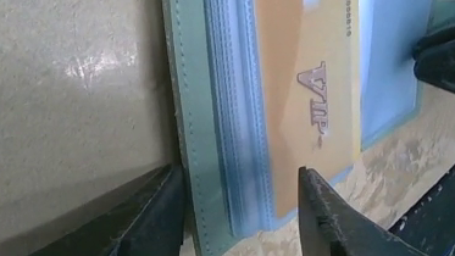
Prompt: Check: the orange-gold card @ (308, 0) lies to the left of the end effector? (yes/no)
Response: no

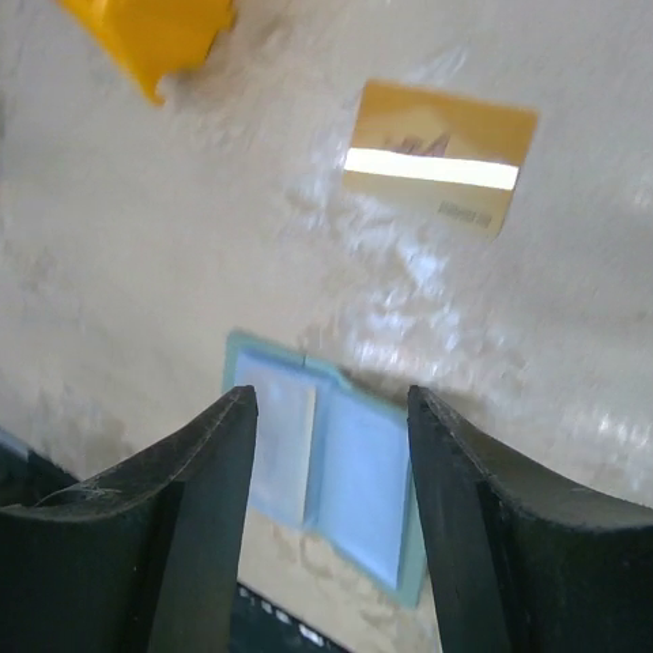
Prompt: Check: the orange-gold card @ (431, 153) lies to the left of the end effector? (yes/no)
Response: no

